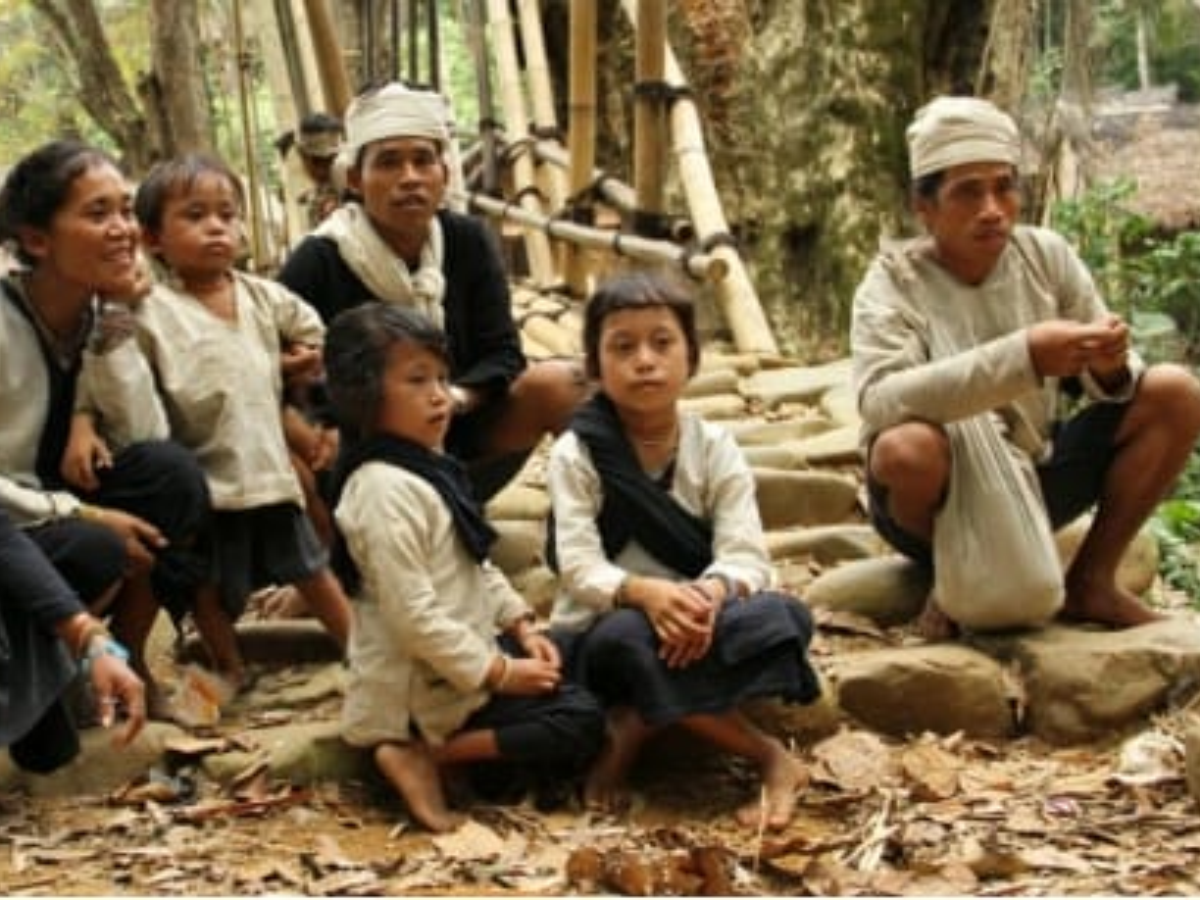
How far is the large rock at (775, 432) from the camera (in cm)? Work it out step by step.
Opposite edges: (727, 426), (835, 424)
Actual size: about 37.0 cm
Apparent size = sqrt((835 - 727)^2 + (426 - 424)^2) = 108 px
Focal length: about 1460 px
Distance = focal length * actual size / apparent size = 1460 * 37.0 / 108 = 500.2 cm
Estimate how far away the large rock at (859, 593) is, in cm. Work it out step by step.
Opposite edges: (806, 584), (924, 606)
Actual size: about 29.4 cm
Apparent size = sqrt((924 - 806)^2 + (606 - 584)^2) = 120 px
Distance = focal length * actual size / apparent size = 1460 * 29.4 / 120 = 357.7 cm
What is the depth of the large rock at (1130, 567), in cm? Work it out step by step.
Opposite edges: (1056, 533), (1157, 570)
Actual size: about 27.7 cm
Apparent size = sqrt((1157 - 1056)^2 + (570 - 533)^2) = 108 px
Distance = focal length * actual size / apparent size = 1460 * 27.7 / 108 = 374.5 cm
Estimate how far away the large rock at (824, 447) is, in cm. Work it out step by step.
Opposite edges: (785, 448), (861, 435)
Actual size: about 24.4 cm
Apparent size = sqrt((861 - 785)^2 + (448 - 435)^2) = 77 px
Distance = focal length * actual size / apparent size = 1460 * 24.4 / 77 = 462.6 cm
